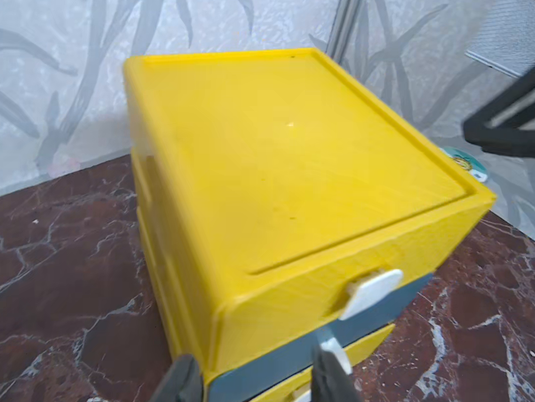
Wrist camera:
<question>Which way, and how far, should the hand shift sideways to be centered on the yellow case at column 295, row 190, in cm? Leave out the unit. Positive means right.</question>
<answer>2.2</answer>
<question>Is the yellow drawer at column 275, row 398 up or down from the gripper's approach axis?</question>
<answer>down</answer>
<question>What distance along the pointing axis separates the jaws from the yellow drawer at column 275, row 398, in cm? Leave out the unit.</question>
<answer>10.1</answer>
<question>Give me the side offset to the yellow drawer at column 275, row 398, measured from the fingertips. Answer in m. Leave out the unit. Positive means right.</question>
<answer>0.016</answer>
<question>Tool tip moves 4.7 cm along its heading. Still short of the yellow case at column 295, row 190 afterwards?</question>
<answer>Yep</answer>
